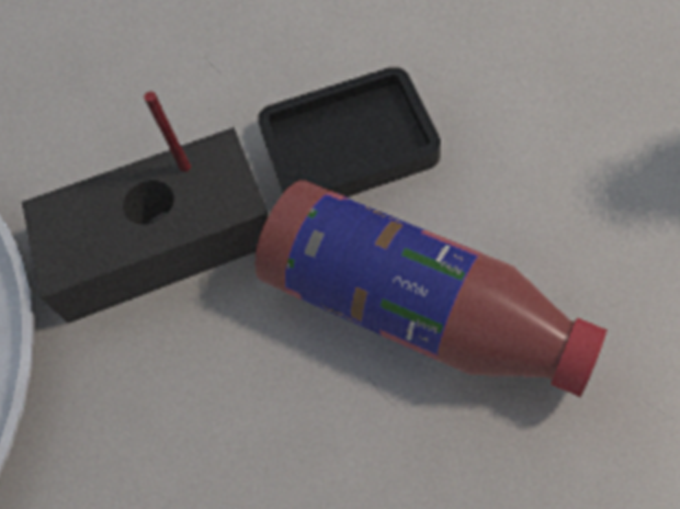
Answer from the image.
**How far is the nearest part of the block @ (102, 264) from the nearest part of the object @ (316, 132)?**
1 cm

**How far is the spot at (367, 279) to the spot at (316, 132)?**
11 cm

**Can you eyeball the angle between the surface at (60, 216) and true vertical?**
90°

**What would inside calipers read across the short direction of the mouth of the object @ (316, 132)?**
5 cm

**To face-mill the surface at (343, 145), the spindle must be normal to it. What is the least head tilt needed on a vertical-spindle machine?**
0°

